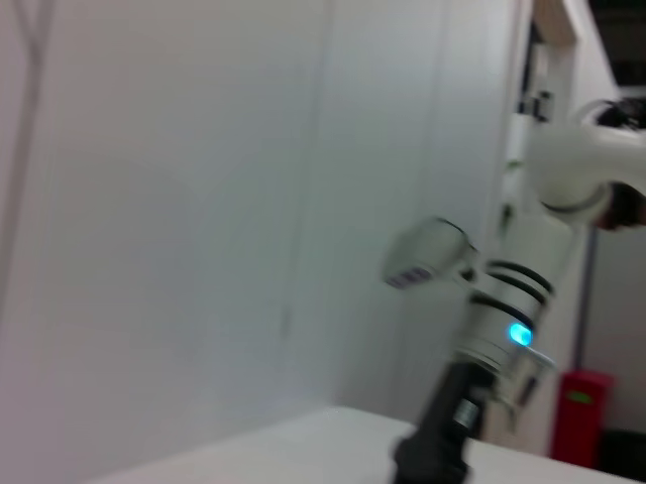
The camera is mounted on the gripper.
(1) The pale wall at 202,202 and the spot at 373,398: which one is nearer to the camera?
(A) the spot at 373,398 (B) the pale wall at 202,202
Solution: B
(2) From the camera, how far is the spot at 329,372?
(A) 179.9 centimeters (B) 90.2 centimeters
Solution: B
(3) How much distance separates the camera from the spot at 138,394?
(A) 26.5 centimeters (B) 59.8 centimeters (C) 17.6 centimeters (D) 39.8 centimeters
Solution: B
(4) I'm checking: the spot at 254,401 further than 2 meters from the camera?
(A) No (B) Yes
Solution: A
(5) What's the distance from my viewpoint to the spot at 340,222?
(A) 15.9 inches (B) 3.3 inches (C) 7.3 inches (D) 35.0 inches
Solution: D
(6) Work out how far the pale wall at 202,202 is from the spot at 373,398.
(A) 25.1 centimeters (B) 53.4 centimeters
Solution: B
